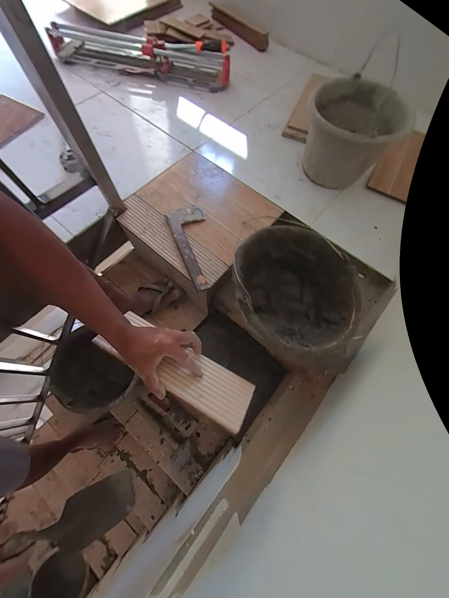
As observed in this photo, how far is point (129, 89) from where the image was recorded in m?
1.018

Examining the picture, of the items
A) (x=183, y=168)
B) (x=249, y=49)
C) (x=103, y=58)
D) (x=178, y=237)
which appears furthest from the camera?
(x=249, y=49)

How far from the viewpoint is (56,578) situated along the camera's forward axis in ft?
4.332

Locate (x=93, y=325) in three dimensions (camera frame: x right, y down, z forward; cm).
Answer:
(-21.5, 4.3, 36.3)

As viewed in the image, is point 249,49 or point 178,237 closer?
point 178,237

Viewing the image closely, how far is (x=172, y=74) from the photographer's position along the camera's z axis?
0.954 metres

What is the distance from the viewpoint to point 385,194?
787 millimetres

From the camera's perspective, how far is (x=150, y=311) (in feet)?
2.469

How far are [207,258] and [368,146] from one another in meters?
0.532

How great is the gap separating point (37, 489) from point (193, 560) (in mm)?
1542

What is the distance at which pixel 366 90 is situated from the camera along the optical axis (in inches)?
27.68

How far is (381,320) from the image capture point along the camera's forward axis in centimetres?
55.4

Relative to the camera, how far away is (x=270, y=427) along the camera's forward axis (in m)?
0.579

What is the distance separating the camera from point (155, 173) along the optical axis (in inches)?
31.11

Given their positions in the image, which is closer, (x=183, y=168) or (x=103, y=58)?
(x=183, y=168)

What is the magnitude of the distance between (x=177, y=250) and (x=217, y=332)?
32.1cm

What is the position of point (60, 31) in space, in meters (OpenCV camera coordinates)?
(-0.712, -1.165, 0.967)

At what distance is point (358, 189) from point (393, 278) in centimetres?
36.1

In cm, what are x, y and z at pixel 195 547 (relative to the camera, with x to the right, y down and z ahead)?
(-6.4, 54.9, 49.1)

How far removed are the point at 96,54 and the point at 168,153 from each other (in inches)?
29.62

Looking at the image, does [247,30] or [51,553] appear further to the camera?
[51,553]

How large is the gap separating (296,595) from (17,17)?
3.316ft

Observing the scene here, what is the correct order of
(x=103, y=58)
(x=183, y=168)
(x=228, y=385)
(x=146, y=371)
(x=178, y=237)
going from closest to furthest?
1. (x=146, y=371)
2. (x=228, y=385)
3. (x=178, y=237)
4. (x=183, y=168)
5. (x=103, y=58)
